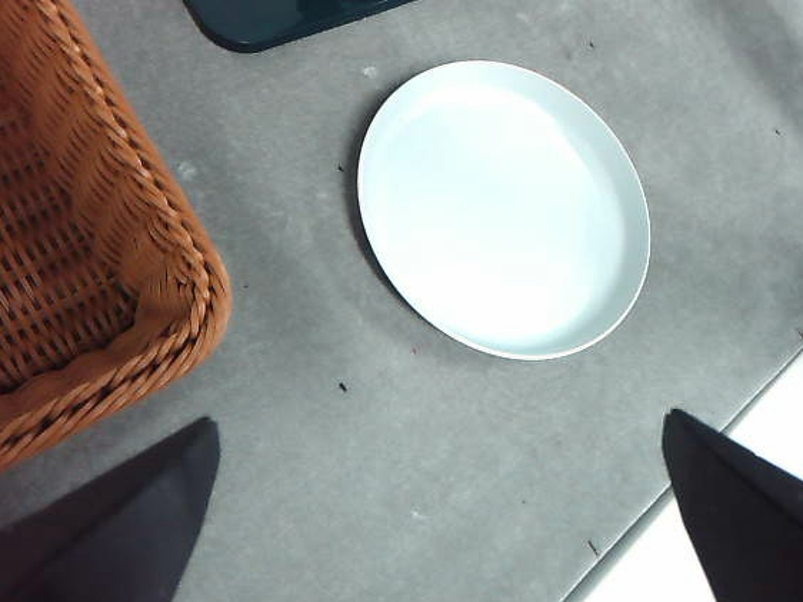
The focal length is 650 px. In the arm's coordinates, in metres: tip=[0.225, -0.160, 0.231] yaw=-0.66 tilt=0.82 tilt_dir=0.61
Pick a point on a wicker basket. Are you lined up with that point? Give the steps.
Wicker basket: at (105, 285)
Going straight down, the gripper lands at: (315, 511)
Error right in the picture ~ -0.105 m
Error up in the picture ~ 0.096 m
Picture right, in the arm's axes = (cos(yaw), sin(yaw)) = (cos(-0.66), sin(-0.66)) = (0.790, -0.613)
Picture up, in the arm's axes = (-sin(yaw), cos(yaw)) = (0.613, 0.790)
Move = error right * picture right + error up * picture up = -0.105 * (0.790, -0.613) + 0.096 * (0.613, 0.790) = (-0.024, 0.140) m
Goal = tip + move = (0.225, -0.160) + (-0.024, 0.140) = (0.201, -0.020) m
Length of the move = sqrt((-0.024)**2 + 0.140**2) = 0.142 m
Lined up (within 0.02 m)? 0.142 >= 0.02, so no
